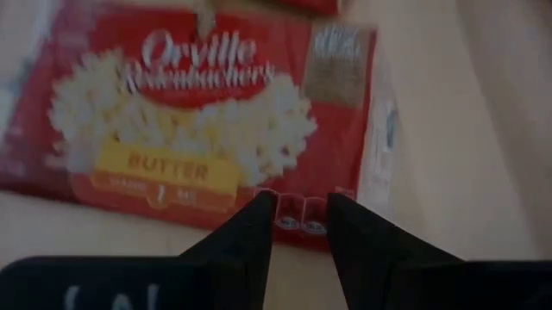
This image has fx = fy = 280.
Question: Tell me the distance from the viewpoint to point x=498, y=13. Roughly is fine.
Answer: ~15 cm

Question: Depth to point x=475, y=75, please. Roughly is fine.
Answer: ~14 cm

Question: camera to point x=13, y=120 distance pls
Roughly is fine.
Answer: ~12 cm

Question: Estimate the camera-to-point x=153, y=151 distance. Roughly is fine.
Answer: ~12 cm

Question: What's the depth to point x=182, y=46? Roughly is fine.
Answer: ~13 cm

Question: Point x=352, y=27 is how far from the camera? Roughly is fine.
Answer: ~13 cm

